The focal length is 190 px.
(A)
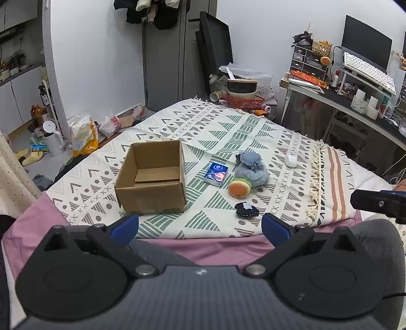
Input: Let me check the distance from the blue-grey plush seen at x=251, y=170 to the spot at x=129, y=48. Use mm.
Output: Roughly 1693 millimetres.
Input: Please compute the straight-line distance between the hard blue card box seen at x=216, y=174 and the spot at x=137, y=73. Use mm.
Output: Best guess: 1667 millimetres.
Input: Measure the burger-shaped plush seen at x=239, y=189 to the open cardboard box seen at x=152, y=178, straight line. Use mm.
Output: About 263 millimetres apart.
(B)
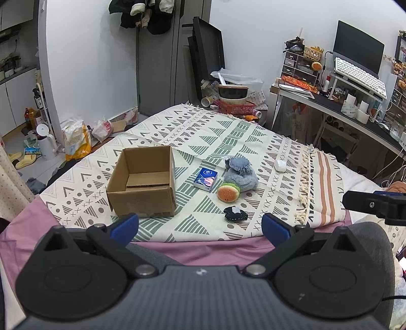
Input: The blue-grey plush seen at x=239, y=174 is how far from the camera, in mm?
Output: The depth is 531 millimetres.
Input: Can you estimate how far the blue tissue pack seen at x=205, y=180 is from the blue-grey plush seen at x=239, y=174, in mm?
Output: That's roughly 104 millimetres.
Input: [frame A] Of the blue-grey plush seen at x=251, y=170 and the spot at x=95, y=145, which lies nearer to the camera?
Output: The blue-grey plush seen at x=251, y=170, it seems.
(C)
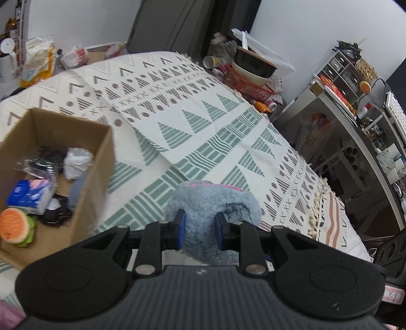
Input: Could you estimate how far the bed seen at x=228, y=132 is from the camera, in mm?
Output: Close to 478 millimetres.
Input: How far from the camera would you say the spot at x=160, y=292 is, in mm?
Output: 48 millimetres.
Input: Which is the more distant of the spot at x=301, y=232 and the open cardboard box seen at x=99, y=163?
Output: I think the spot at x=301, y=232.
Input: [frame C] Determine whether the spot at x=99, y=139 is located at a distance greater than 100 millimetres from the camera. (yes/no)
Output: yes
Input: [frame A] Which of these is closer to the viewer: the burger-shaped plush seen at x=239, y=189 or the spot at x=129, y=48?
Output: The burger-shaped plush seen at x=239, y=189 sits closer.
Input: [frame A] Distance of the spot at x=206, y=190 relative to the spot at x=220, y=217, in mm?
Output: Somewhere around 104 millimetres.
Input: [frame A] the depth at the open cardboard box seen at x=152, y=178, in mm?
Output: Somewhere near 570 millimetres.
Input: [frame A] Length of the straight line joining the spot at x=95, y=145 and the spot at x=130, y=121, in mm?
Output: It comes to 467 millimetres.
